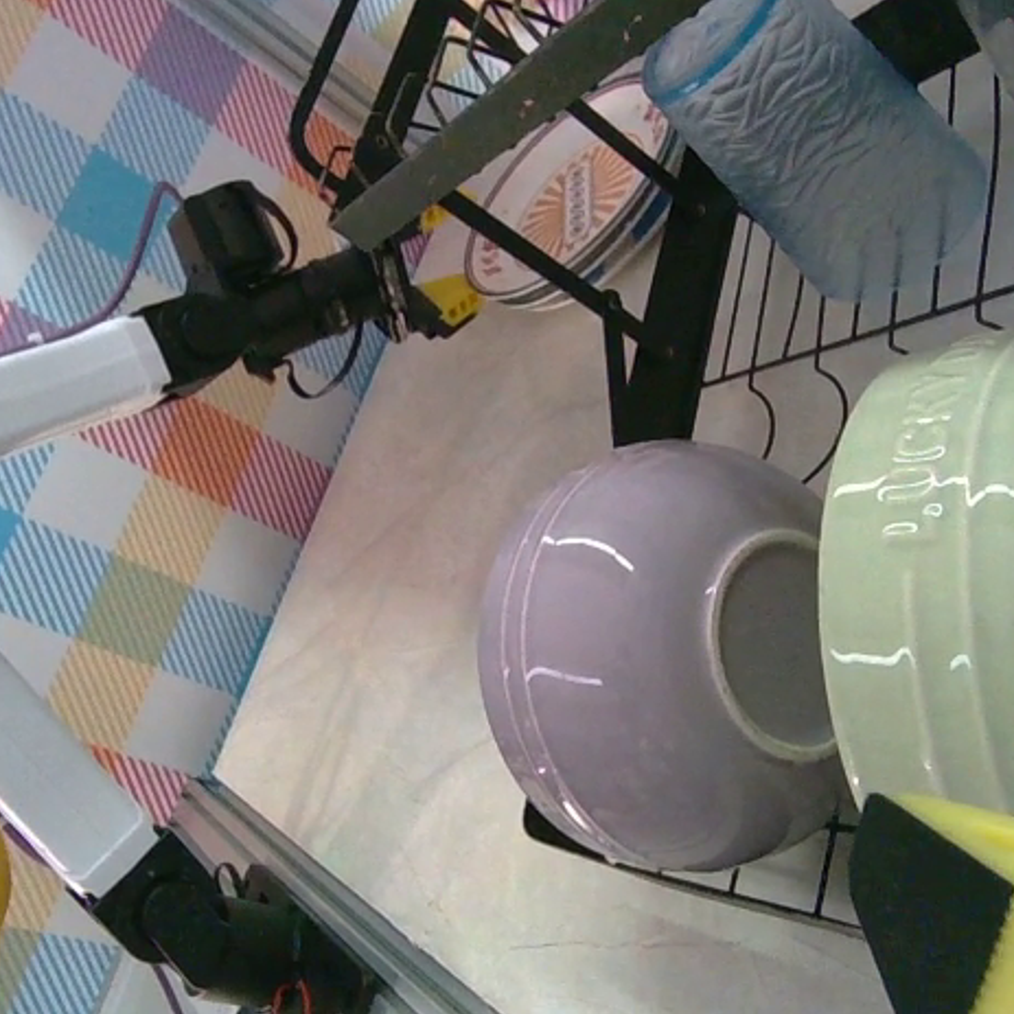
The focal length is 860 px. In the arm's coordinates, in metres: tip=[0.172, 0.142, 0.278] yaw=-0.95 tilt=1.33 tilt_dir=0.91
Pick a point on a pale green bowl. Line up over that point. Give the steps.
Pale green bowl: pixel (973, 548)
Where the gripper would land: right of the picture
Offset right in the picture: about 0.041 m (measured parallel to the ground, though from here the point appears left of the landing spot)
Offset up in the picture: about 0.071 m
Picture right, in the arm's axes = (cos(yaw), sin(yaw)) = (cos(-0.95), sin(-0.95)) = (0.582, -0.813)
Picture up, in the arm's axes = (-sin(yaw), cos(yaw)) = (0.813, 0.582)
Move = offset right * picture right + offset up * picture up = 0.041 * (0.582, -0.813) + 0.071 * (0.813, 0.582) = (0.082, 0.008) m
New position = tip + move = (0.172, 0.142) + (0.082, 0.008) = (0.254, 0.150) m
Distance to move = sqrt(0.082^2 + 0.008^2) = 0.082 m
Lined up already (within 0.02 m)? 0.082 >= 0.02, so no
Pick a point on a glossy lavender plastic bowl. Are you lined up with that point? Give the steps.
Glossy lavender plastic bowl: pixel (651, 677)
Where the gripper would land: right of the picture
Offset right in the picture: about -0.056 m
Offset up in the picture: about 0.099 m
Picture right, in the arm's axes = (cos(yaw), sin(yaw)) = (cos(-0.95), sin(-0.95)) = (0.582, -0.813)
Picture up, in the arm's axes = (-sin(yaw), cos(yaw)) = (0.813, 0.582)
Move = offset right * picture right + offset up * picture up = -0.056 * (0.582, -0.813) + 0.099 * (0.813, 0.582) = (0.048, 0.103) m
New position = tip + move = (0.172, 0.142) + (0.048, 0.103) = (0.220, 0.245) m
Distance to move = sqrt(0.048^2 + 0.103^2) = 0.114 m
Lined up (within 0.02 m)? 0.114 >= 0.02, so no
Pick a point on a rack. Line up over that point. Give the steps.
Rack: pixel (743, 360)
Where the gripper would land: right of the picture
Offset right in the picture: about -0.033 m
Offset up in the picture: about 0.321 m
Picture right, in the arm's axes = (cos(yaw), sin(yaw)) = (cos(-0.95), sin(-0.95)) = (0.582, -0.813)
Picture up, in the arm's axes = (-sin(yaw), cos(yaw)) = (0.813, 0.582)
Move = offset right * picture right + offset up * picture up = -0.033 * (0.582, -0.813) + 0.321 * (0.813, 0.582) = (0.242, 0.214) m
New position = tip + move = (0.172, 0.142) + (0.242, 0.214) = (0.414, 0.356) m
Distance to move = sqrt(0.242^2 + 0.214^2) = 0.323 m
Lined up already (within 0.02 m)? 0.323 >= 0.02, so no
